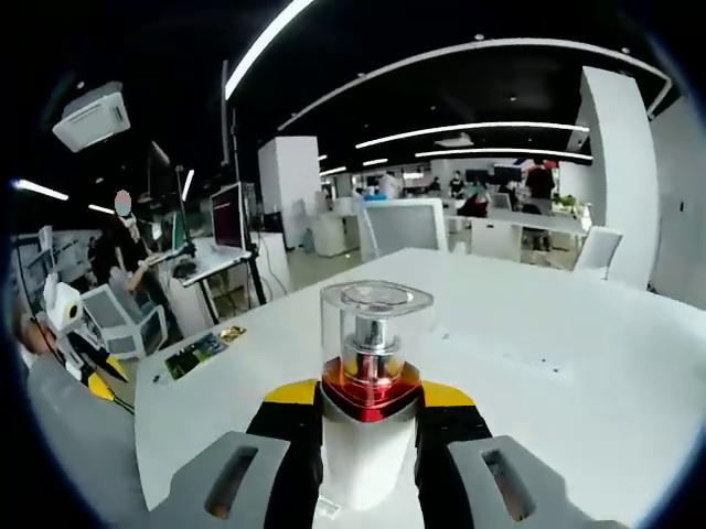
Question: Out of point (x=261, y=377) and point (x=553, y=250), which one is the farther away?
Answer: I'd go with point (x=553, y=250).

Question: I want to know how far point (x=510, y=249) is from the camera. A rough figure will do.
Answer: Roughly 1.9m from the viewpoint.

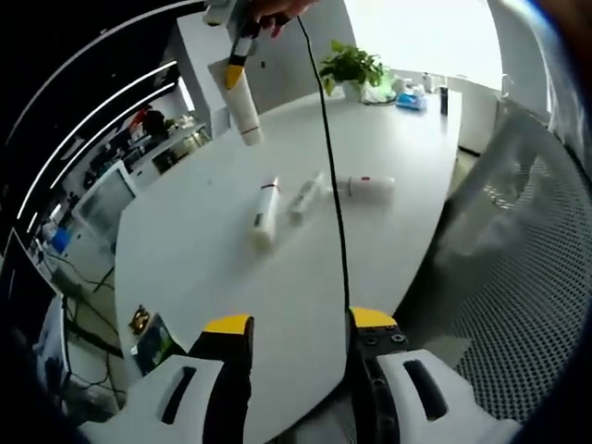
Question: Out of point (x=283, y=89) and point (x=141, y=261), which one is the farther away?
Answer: I'd go with point (x=283, y=89).

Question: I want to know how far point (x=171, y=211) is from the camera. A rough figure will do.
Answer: Roughly 0.5m from the viewpoint.

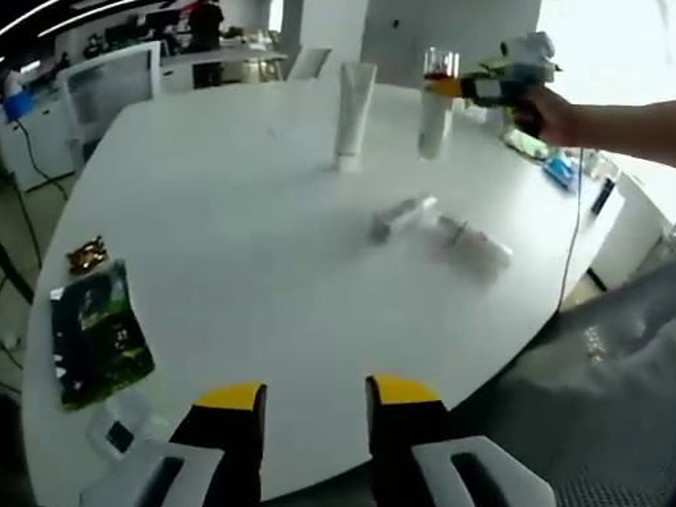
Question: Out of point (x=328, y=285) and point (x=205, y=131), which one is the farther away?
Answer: I'd go with point (x=205, y=131).

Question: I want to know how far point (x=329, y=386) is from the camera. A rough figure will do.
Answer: Roughly 0.2m from the viewpoint.

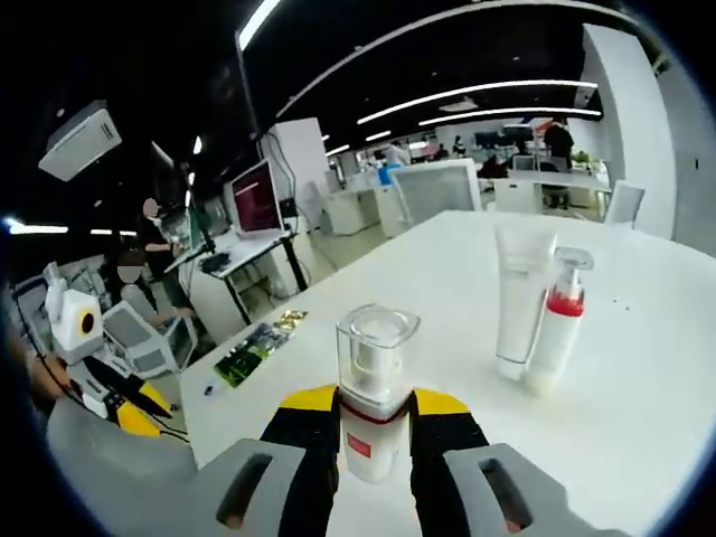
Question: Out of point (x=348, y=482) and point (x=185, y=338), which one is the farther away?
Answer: I'd go with point (x=185, y=338).

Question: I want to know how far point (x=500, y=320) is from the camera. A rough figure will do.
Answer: Roughly 0.2m from the viewpoint.

